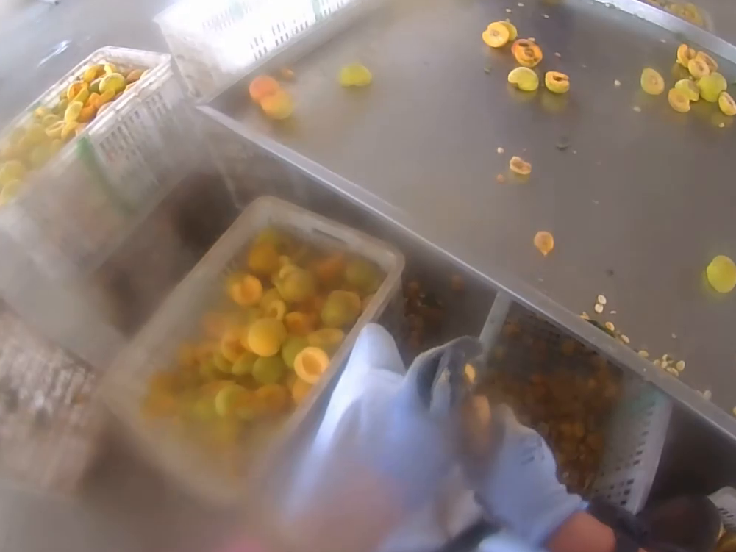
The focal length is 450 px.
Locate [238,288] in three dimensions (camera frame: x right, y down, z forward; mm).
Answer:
(-249, 27, 845)

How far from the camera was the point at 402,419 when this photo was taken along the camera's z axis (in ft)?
1.148

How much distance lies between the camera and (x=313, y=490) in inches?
19.51

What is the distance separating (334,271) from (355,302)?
0.092 m

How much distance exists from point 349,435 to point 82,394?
72.7 centimetres

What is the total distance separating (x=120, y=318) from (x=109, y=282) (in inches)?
6.84

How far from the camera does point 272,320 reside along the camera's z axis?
29.61 inches

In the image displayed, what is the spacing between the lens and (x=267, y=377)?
0.760 m

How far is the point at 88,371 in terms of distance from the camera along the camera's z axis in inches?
34.09

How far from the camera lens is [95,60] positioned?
91.8 cm

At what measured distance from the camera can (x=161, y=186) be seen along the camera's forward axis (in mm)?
948

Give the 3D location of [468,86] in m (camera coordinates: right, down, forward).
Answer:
(0.213, -0.379, 0.847)

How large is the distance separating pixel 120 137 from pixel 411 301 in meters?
0.739

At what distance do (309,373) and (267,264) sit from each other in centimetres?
25.5

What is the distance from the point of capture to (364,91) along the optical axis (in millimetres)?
861

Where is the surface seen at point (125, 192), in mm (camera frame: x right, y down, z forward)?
(-533, -178, 879)

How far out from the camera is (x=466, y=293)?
1067mm

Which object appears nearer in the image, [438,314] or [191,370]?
[191,370]

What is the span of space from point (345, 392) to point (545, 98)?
0.678 meters
